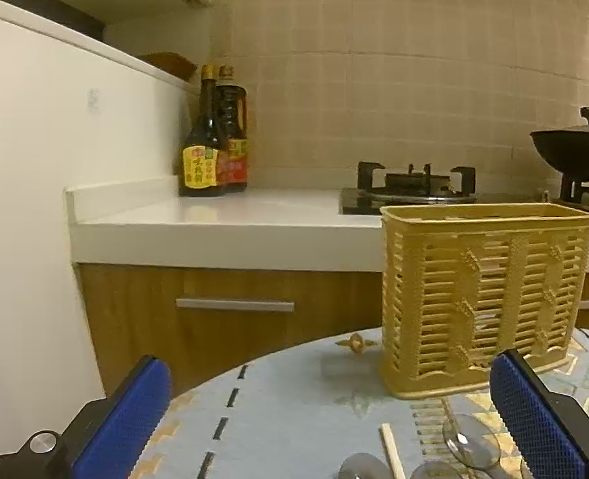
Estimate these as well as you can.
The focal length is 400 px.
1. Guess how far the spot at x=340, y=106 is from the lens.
95.2 cm
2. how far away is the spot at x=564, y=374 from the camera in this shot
28.1 cm
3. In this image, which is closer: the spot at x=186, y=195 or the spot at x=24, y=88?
The spot at x=24, y=88
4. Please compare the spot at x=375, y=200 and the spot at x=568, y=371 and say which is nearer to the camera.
The spot at x=568, y=371
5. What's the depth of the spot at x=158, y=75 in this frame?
68.3 cm
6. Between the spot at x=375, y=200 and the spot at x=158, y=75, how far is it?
46.7 cm
